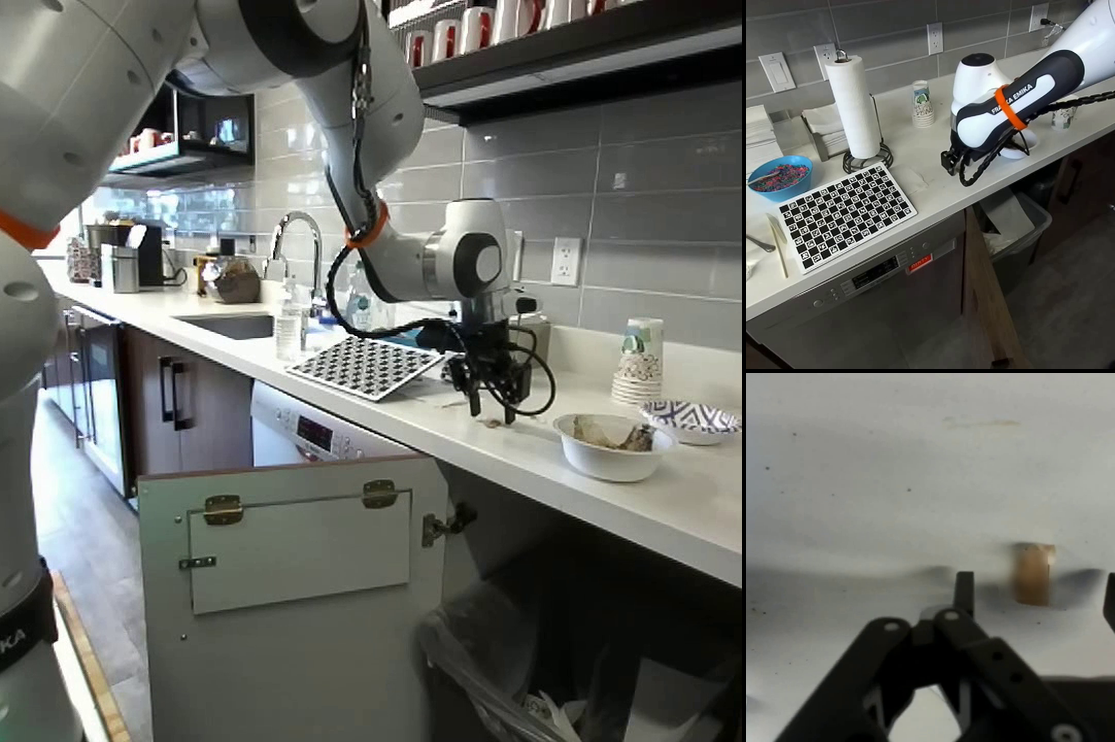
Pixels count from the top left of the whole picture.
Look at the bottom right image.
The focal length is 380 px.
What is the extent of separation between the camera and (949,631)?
0.11 meters

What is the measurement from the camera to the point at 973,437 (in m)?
0.14

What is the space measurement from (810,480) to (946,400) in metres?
0.06

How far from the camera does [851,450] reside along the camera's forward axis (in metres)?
0.15

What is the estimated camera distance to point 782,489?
0.16 m

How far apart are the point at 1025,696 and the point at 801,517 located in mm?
127

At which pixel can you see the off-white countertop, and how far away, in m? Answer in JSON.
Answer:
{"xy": [947, 501], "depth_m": 0.154}

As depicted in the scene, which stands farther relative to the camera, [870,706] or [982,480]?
[982,480]

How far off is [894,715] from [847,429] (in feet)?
0.33

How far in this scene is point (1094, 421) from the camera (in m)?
0.13

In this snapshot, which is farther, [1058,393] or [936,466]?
[936,466]

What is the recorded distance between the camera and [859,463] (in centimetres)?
15.1

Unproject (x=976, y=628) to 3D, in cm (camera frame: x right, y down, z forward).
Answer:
(1.4, 2.2, 11.6)

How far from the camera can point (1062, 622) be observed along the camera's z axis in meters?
0.18

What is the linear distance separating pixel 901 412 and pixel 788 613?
0.12m

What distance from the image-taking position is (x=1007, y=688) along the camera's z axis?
0.269 feet

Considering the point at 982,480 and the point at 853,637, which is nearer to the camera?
the point at 982,480

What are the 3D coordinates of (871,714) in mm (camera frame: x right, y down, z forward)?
(-14, 37, 91)
